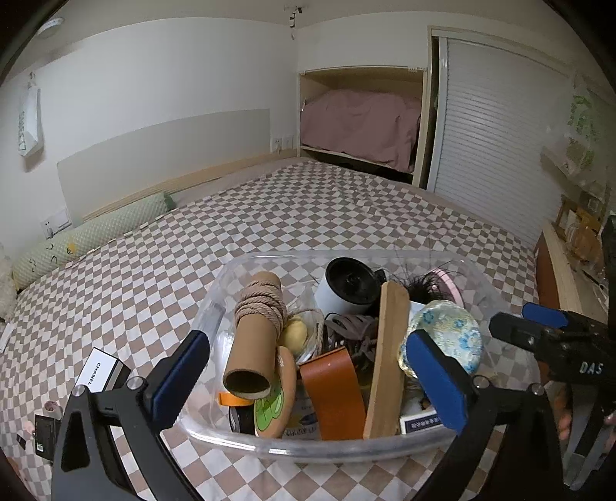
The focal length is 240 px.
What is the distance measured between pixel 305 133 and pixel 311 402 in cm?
147.6

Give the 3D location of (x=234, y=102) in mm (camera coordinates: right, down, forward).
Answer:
(-370, -841, 981)

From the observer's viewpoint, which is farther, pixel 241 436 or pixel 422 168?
pixel 422 168

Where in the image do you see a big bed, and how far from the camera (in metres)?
(308,215), 0.836 metres

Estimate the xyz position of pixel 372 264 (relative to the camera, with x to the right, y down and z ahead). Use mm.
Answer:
(93, -1, 323)

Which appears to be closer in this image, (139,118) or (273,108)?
(139,118)

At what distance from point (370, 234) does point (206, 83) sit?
103.8cm

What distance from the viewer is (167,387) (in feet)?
0.221

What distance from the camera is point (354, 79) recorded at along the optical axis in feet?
3.777

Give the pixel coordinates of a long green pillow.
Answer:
[89,239]

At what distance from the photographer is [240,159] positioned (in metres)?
1.188

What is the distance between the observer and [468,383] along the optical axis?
6.3 centimetres

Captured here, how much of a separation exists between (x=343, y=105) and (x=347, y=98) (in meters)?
0.055

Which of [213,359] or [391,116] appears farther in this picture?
[391,116]

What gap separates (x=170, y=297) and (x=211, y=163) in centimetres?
84.1

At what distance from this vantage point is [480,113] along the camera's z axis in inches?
24.37

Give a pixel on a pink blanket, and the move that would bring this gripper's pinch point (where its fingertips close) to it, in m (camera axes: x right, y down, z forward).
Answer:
(357,127), offset (0.271, -0.747, 0.936)

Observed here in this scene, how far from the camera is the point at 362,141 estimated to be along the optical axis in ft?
3.566

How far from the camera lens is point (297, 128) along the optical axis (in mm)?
1342

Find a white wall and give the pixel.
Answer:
(153, 84)

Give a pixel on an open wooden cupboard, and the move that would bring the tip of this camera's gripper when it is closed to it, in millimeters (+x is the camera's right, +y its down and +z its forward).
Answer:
(362, 73), offset (314, -1101, 845)

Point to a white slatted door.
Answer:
(496, 135)

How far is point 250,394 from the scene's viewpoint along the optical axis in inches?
6.96
